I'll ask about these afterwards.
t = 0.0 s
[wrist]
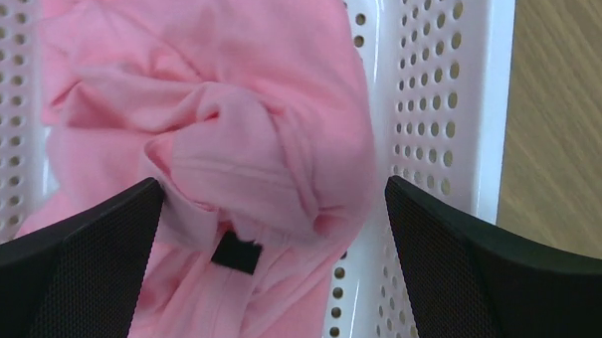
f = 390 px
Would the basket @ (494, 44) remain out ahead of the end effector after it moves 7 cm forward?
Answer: no
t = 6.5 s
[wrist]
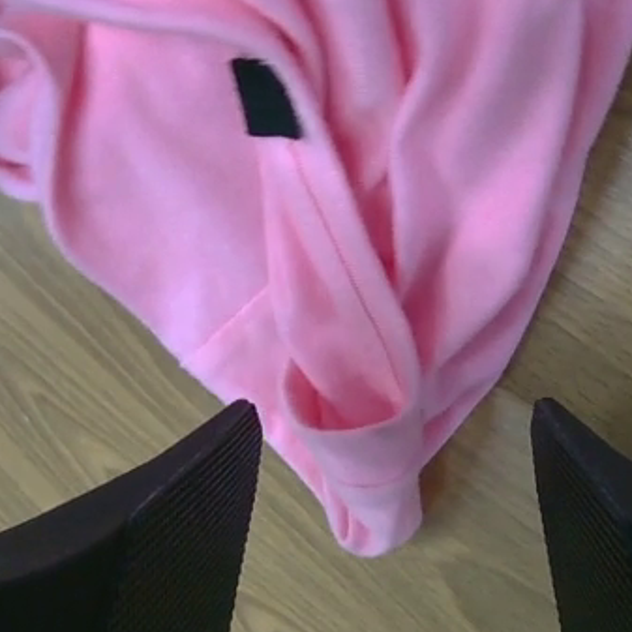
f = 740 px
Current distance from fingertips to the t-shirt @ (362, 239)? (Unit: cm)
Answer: about 3.9 cm
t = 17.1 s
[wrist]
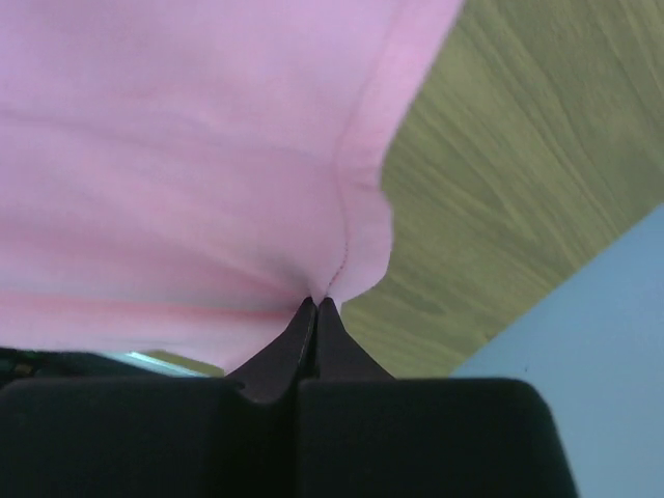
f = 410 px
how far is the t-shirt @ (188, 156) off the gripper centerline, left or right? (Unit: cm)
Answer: 5.3 cm left
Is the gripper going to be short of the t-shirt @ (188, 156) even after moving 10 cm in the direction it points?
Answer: no
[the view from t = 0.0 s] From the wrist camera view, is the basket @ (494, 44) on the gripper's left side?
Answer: no
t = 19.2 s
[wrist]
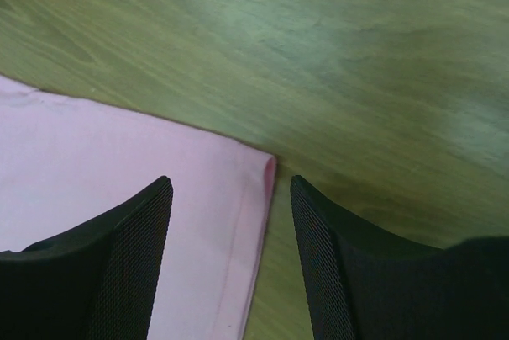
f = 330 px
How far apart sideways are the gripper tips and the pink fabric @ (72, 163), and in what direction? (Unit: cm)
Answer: 12.8 cm left
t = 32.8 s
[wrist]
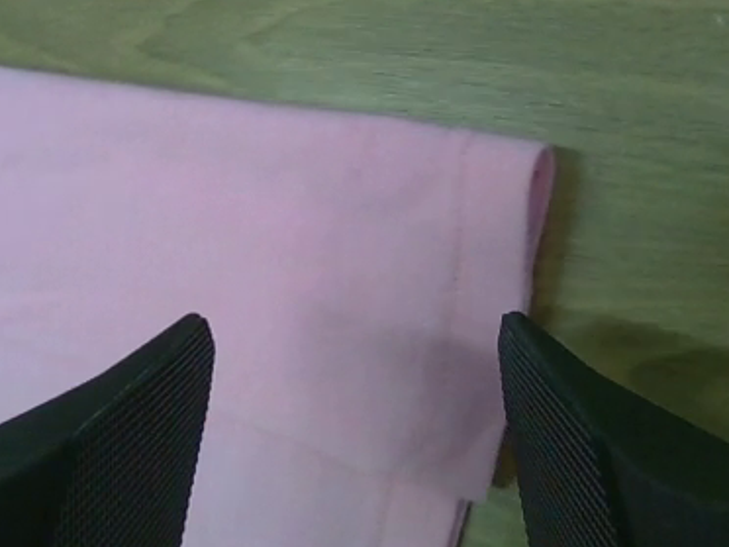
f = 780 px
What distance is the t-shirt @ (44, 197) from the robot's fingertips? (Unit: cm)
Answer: about 14.2 cm
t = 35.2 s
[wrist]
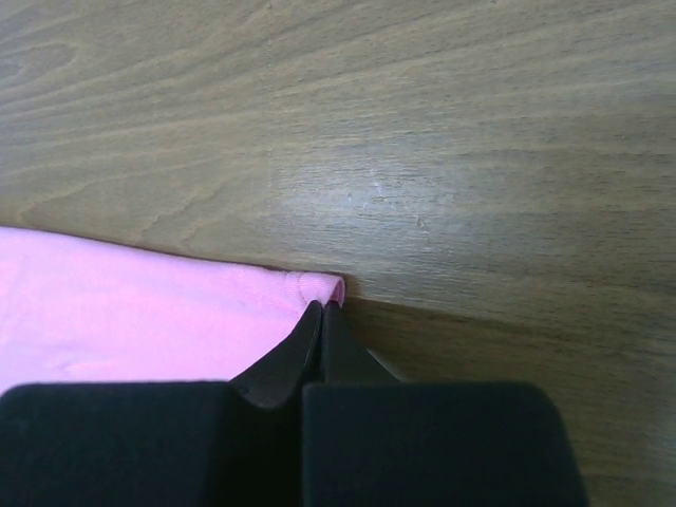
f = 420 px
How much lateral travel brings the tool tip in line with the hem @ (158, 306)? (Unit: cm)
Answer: 8.8 cm left
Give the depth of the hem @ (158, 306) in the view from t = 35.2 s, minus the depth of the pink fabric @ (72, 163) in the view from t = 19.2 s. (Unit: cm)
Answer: -4.6 cm
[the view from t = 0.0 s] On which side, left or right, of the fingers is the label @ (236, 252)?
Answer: left
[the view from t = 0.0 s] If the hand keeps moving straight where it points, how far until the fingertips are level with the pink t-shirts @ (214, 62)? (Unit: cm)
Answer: about 6.6 cm
